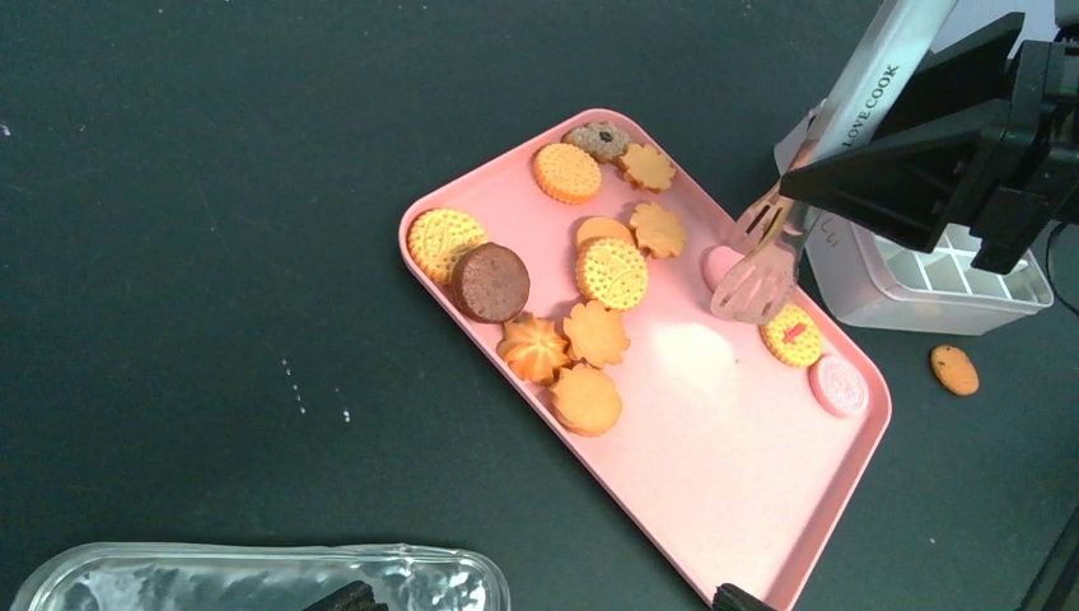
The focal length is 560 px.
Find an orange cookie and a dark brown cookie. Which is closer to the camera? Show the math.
Orange cookie: at (568, 168), depth ≈ 37.4 cm
Dark brown cookie: at (489, 283), depth ≈ 30.0 cm
Depths: 30.0 < 37.4
Closer to the camera: dark brown cookie
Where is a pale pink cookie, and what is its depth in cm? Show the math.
Position in the image: (837, 382)
Edges: (816, 363), (863, 411)
Size in pixels = √((863 − 816)² + (411 − 363)²) = 67 px
Real size ≈ 4.5 cm
Distance from the camera = focal length × real size / size in pixels = 560 × 4.5 / 67 = 37.6 cm
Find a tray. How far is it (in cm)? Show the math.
Position in the image: (728, 463)
Edges: (497, 157), (832, 529)
Size in pixels = √((832 − 497)² + (529 − 157)²) = 501 px
Real size ≈ 30.5 cm
Distance from the camera = focal length × real size / size in pixels = 560 × 30.5 / 501 = 34.1 cm
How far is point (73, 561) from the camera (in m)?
0.210
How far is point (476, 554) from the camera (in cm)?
25.7
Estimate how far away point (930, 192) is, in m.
0.237
